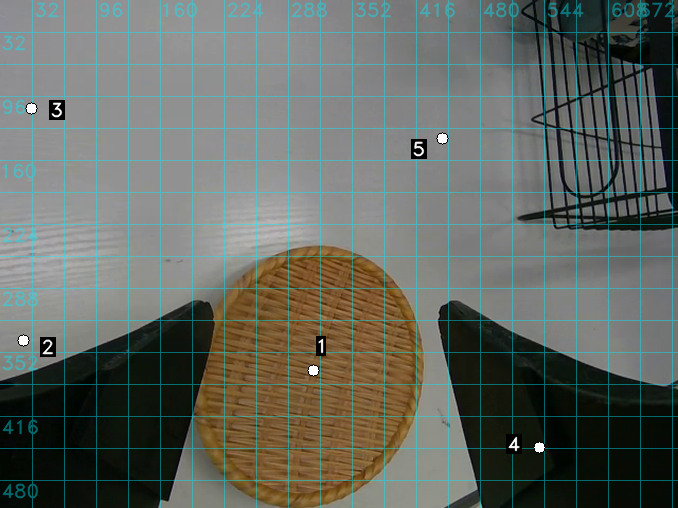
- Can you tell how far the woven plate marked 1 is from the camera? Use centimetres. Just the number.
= 29.0
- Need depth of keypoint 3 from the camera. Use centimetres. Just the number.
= 22.9
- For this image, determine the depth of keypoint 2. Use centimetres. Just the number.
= 22.0
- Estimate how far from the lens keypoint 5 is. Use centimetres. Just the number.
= 38.5
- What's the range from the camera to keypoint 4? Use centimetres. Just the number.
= 7.7
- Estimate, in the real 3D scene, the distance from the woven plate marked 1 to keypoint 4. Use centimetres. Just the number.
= 22.4
